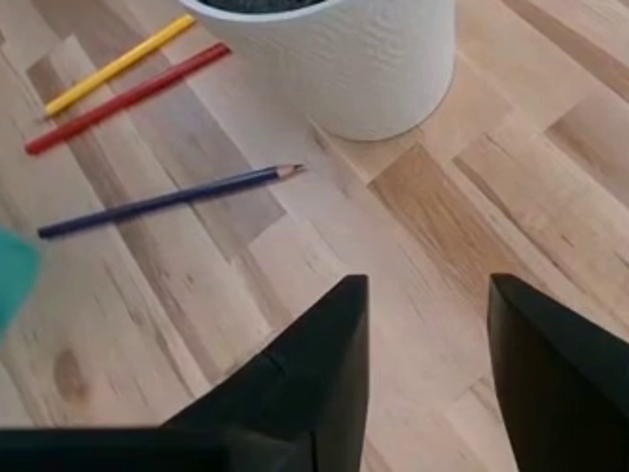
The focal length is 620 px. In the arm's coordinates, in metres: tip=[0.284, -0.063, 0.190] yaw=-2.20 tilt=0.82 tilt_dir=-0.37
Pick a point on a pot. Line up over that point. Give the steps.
Pot: pixel (326, 33)
Going straight down, the gripper lands at: (514, 406)
Error right in the picture ≈ -0.051 m
Error up in the picture ≈ 0.124 m
Picture right, in the arm's axes = (cos(yaw), sin(yaw)) = (cos(-2.20), sin(-2.20)) = (-0.589, -0.808)
Picture up, in the arm's axes = (-sin(yaw), cos(yaw)) = (0.808, -0.589)
Move = error right × picture right + error up × picture up = -0.051 × (-0.589, -0.808) + 0.124 × (0.808, -0.589) = (0.130, -0.032) m
New position = tip + move = (0.284, -0.063) + (0.130, -0.032) = (0.414, -0.095) m
Length of the move = √(0.130² + (-0.032)²) = 0.134 m
Lined up to begin with (within 0.02 m)? 0.134 ≥ 0.02, so no
